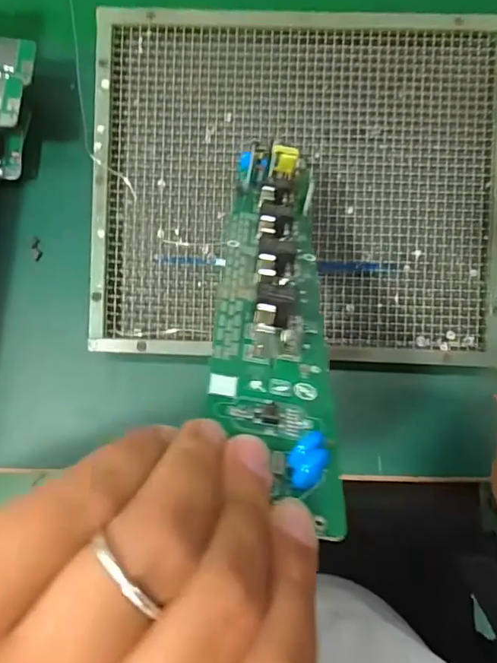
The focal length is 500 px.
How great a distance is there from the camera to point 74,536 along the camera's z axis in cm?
11.3

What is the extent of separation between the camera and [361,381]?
390 millimetres

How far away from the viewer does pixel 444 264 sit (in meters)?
0.370

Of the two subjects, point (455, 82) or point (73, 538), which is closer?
point (73, 538)

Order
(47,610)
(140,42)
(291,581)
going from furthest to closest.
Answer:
1. (140,42)
2. (291,581)
3. (47,610)

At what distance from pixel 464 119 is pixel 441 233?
8.4 cm

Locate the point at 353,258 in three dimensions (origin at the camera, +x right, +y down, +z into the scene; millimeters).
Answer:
(77, -55, 368)

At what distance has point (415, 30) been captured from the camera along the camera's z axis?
350mm

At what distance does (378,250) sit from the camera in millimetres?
367

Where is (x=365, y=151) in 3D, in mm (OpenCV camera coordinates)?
(86, -133, 362)

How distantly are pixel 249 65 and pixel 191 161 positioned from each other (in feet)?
0.272

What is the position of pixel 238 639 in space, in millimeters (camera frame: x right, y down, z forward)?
(-2, 63, 109)

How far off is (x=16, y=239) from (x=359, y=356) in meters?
0.292

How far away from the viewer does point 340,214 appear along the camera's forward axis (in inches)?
14.42

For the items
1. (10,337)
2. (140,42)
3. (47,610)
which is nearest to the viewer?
(47,610)

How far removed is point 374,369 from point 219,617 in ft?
0.910

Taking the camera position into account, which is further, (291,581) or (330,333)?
(330,333)

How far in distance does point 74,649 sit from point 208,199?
30.4cm

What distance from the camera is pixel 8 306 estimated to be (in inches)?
15.67

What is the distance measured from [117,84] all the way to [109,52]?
0.074 feet

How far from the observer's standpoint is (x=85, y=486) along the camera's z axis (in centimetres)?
12.0

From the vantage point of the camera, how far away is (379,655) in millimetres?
330

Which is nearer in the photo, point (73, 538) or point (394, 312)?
point (73, 538)
